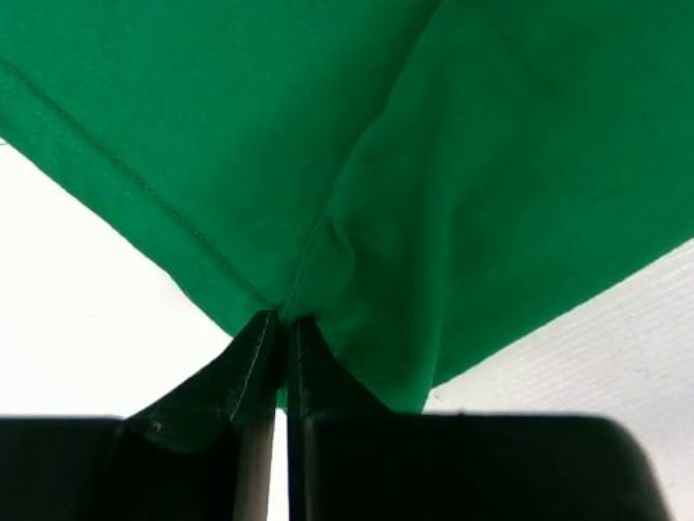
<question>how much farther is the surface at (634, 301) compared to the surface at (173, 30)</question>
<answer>0.020 m</answer>
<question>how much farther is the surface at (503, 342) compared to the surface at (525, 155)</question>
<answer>0.029 m</answer>
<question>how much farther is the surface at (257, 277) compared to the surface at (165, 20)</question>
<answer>0.037 m</answer>
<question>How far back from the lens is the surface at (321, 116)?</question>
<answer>0.140 m</answer>
